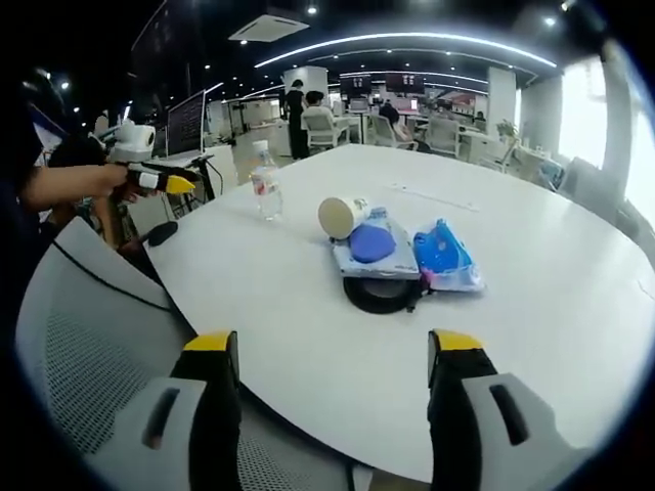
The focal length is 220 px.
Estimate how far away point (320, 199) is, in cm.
55.2
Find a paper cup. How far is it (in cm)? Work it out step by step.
Location: (342, 215)
Opposite edges: (344, 197), (344, 238)
Span in pixels = 238 - 197 = 41 px
Actual span ≈ 6.8 cm
Distance from the camera = focal length * actual span / span in pixels = 220 * 6.8 / 41 = 36.5 cm
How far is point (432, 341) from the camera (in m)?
0.100
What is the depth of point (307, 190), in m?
0.612
